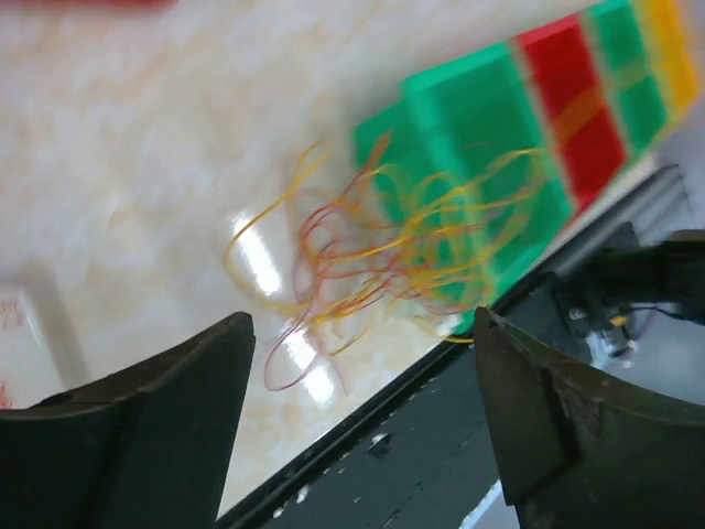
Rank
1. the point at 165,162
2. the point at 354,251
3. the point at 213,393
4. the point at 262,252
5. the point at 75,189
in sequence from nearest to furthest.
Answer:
the point at 213,393 < the point at 75,189 < the point at 165,162 < the point at 262,252 < the point at 354,251

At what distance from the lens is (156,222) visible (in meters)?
0.246

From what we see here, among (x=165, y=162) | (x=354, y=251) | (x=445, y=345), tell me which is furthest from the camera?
(x=445, y=345)

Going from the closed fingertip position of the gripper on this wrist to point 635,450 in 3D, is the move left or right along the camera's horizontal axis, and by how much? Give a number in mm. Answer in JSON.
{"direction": "right", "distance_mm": 37}

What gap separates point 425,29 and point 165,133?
25.6 centimetres

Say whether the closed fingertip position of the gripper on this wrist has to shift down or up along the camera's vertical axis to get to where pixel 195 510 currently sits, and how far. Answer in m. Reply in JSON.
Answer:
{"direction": "down", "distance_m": 0.037}

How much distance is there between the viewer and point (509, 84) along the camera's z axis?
31.9cm

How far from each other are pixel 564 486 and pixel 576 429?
0.013 meters

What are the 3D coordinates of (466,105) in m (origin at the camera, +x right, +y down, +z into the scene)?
(0.089, -0.132, 0.353)

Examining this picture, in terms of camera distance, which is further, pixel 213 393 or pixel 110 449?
pixel 213 393

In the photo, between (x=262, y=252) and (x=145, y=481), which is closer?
(x=145, y=481)

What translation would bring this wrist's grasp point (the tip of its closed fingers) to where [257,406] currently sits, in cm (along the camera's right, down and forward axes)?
(-6.4, 6.9, 11.9)

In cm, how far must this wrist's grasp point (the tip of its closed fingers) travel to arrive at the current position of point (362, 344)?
17.1

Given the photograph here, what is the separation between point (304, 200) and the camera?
0.301 meters

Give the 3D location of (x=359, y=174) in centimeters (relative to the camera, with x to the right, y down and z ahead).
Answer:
(0.1, -6.9, 32.8)

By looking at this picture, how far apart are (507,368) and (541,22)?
520 millimetres

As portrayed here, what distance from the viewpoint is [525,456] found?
9.8cm

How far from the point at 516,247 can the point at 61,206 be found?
0.329 metres

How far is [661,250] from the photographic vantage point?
1.364 feet

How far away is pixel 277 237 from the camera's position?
0.287 m

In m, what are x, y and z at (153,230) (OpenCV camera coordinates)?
(-0.117, -0.020, 0.245)

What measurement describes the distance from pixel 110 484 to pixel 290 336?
22.0 cm

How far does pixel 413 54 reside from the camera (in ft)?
1.225

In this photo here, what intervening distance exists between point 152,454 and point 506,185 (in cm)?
34.6

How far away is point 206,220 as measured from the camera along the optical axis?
0.262 meters

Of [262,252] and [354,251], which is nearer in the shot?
[262,252]

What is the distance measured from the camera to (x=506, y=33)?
17.76 inches
